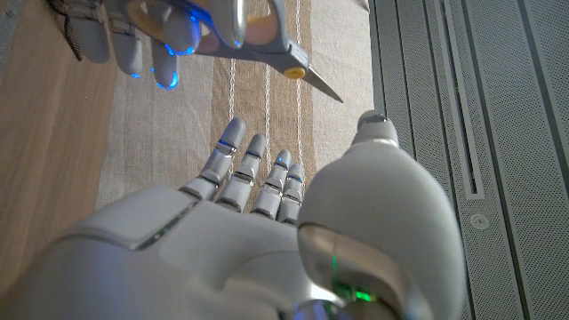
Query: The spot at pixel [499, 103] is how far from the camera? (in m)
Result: Roughly 0.978 m from the viewpoint.
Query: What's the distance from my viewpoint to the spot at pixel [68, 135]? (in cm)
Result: 33.5 cm or so.
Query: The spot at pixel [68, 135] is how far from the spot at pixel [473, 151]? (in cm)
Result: roughly 153.0 cm
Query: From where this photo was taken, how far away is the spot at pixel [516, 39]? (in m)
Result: Depth: 0.947 m.
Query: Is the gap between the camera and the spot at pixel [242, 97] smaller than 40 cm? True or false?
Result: False
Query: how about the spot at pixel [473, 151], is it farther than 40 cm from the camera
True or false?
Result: True
